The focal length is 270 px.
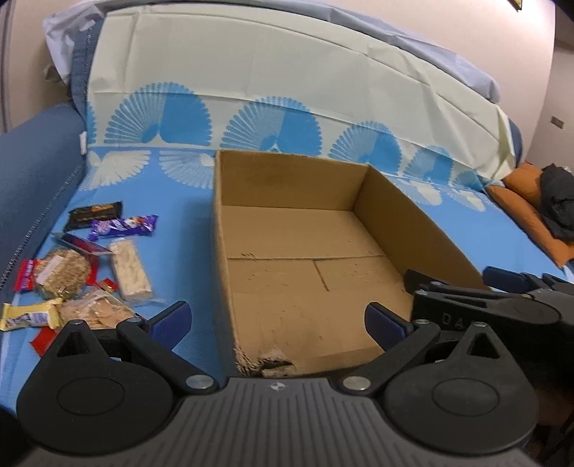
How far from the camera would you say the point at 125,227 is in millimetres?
366

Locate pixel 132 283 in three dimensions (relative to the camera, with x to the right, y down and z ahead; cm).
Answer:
(-17.9, 5.4, 28.3)

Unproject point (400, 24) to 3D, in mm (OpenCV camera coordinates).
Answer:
(435, -779, 661)

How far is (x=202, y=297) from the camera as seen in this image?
32.9 cm

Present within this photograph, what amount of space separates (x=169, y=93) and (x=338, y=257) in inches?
20.92

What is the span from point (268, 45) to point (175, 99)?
10.59 inches

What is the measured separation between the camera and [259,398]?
54mm

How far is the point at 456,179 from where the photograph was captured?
2.979 feet

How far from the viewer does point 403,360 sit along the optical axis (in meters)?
0.067

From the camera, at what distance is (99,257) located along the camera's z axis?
1.083ft

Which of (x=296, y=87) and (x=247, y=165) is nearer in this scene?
(x=247, y=165)

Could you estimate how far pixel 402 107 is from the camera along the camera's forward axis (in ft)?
2.335

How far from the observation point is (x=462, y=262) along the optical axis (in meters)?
0.277

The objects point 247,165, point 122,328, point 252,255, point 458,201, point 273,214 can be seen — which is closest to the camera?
point 122,328

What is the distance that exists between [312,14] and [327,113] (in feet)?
1.001

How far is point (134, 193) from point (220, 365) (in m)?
0.390

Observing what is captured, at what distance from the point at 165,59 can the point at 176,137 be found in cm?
20.5

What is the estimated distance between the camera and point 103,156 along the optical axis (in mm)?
535

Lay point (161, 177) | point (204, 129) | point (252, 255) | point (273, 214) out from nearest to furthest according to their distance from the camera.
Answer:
point (252, 255) → point (273, 214) → point (161, 177) → point (204, 129)

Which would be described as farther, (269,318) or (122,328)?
(269,318)

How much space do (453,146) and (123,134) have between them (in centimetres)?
109.4

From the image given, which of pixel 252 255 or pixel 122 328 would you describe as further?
pixel 252 255

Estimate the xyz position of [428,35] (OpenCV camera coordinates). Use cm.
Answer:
(57.4, -79.6, 69.2)
